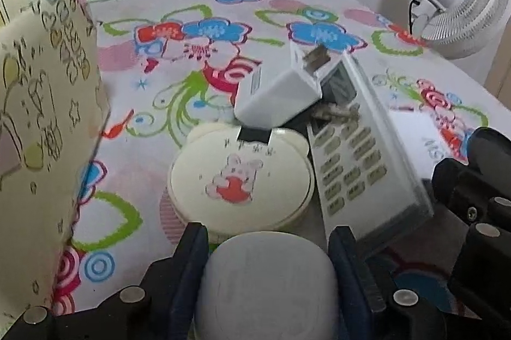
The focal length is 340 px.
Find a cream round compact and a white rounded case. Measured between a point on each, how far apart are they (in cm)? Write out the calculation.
Cream round compact: pixel (239, 181), depth ≈ 16.4 cm
White rounded case: pixel (266, 315), depth ≈ 8.9 cm
Difference in the image plane ≈ 3.4 cm
Depth difference = 16.4 - 8.9 = 7.5 cm
Distance = sqrt(difference in the image plane^2 + depth difference^2) = sqrt(3.4^2 + 7.5^2) = 8.2 cm
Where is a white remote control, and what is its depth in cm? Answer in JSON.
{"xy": [363, 157], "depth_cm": 14.2}
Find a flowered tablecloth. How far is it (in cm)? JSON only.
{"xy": [174, 86], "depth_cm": 24.1}
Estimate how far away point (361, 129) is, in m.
0.15
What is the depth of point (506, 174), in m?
0.12
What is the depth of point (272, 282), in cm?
9.7
